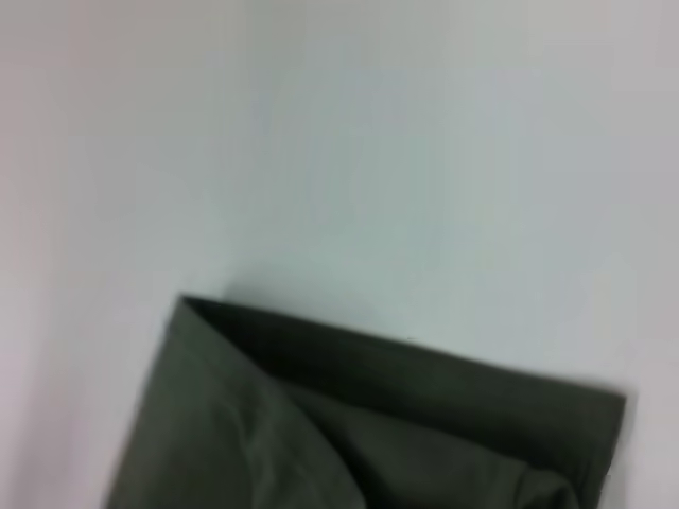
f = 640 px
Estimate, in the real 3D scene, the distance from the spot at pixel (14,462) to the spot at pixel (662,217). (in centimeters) 38.4
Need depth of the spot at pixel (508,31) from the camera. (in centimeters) 30.2
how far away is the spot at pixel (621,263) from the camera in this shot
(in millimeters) 260
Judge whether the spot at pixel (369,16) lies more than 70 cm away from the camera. No.
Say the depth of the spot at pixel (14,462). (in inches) 15.6
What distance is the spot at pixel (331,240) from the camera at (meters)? 0.324
